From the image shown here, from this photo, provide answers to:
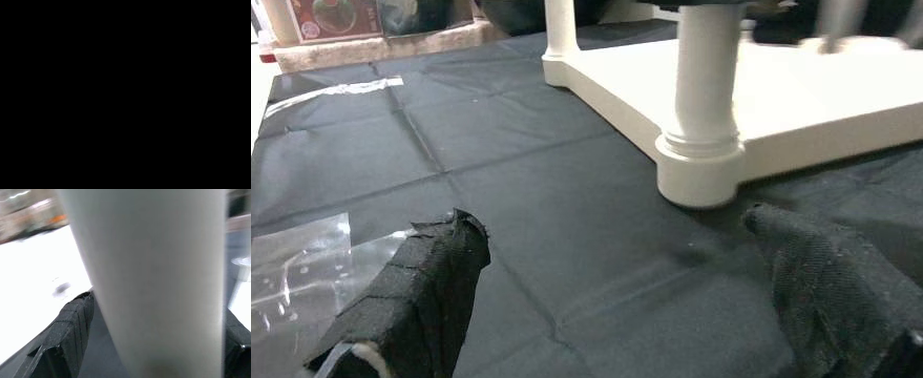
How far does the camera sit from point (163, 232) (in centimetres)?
3.6

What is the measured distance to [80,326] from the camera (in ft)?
0.239

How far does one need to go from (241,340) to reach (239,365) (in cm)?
1.0

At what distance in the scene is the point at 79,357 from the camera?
0.233 feet

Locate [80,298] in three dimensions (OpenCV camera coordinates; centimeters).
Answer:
(-2.6, 1.0, 8.9)

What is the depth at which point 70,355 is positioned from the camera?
0.210ft

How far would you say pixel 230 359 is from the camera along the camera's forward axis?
0.202ft

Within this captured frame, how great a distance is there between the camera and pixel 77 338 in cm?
7.0

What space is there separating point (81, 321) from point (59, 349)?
0.059 ft

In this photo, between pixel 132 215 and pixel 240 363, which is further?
pixel 240 363

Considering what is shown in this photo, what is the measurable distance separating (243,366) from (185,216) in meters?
0.061

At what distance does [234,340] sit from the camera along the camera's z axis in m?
0.060

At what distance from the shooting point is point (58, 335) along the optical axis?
0.061 m

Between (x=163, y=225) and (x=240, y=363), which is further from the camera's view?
(x=240, y=363)

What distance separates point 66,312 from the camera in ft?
0.238

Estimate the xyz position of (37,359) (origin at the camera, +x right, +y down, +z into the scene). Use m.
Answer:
(-0.032, 0.028, 0.055)

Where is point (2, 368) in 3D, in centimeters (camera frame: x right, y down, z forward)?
(-19.9, 14.0, 25.3)

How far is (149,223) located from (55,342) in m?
0.053

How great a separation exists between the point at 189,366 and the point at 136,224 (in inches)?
2.08
